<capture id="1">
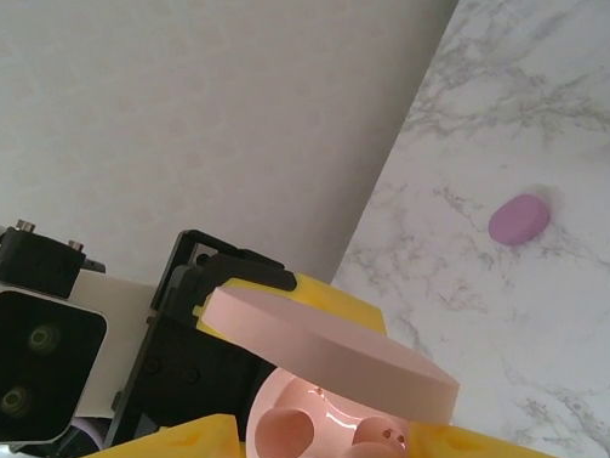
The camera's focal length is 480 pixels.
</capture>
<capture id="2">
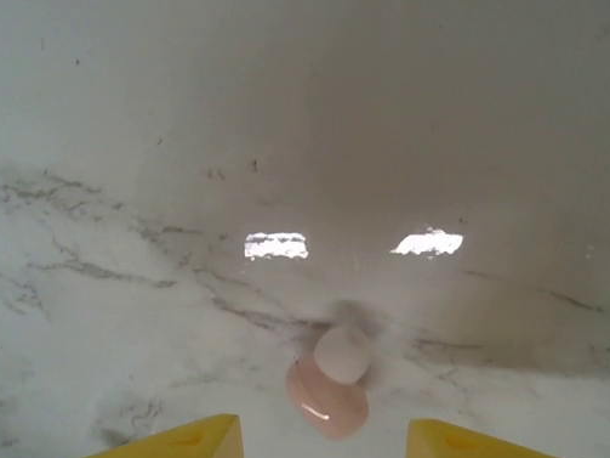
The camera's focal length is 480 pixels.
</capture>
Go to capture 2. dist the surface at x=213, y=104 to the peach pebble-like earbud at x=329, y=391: 6 cm
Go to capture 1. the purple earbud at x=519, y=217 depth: 46 cm
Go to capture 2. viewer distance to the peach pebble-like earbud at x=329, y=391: 10 cm
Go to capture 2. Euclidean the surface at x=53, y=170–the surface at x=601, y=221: 11 cm
